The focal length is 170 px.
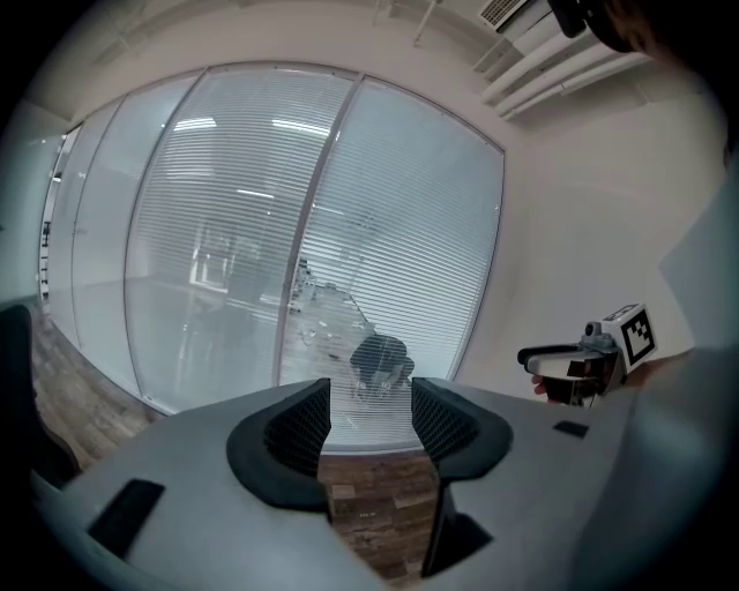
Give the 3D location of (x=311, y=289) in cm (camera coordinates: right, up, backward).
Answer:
(-28.1, 2.5, -79.5)

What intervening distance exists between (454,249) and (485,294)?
38.8 centimetres

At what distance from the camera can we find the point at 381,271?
855mm

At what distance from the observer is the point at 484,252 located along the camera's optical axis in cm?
97.5

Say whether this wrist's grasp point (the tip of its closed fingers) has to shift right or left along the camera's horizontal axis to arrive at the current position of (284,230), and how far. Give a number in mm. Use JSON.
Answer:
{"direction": "left", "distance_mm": 396}

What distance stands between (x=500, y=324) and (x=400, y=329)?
2.087ft

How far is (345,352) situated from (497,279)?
1026 millimetres

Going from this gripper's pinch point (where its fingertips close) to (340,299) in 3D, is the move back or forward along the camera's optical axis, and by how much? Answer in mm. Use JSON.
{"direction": "forward", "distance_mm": 720}

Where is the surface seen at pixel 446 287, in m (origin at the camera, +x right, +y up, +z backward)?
(0.430, 0.037, -0.950)

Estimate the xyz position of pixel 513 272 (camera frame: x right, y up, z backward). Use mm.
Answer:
(887, 134, -909)

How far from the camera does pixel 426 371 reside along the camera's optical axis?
1.006m

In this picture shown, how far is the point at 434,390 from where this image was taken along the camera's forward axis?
0.079m

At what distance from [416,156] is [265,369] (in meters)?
1.382

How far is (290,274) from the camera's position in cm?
74.1

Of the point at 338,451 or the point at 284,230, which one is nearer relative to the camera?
the point at 284,230

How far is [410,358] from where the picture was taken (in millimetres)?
963

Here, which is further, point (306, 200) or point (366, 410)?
point (366, 410)

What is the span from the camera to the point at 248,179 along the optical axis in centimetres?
63.2

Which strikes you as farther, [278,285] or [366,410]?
[366,410]

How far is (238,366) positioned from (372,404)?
30.70 inches

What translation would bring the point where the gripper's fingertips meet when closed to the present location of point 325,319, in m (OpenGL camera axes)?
(-0.232, -0.067, -0.718)

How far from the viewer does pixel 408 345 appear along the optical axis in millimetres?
947

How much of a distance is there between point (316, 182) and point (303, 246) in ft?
0.993

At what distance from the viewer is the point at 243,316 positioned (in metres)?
0.717

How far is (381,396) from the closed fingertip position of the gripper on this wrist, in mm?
1013
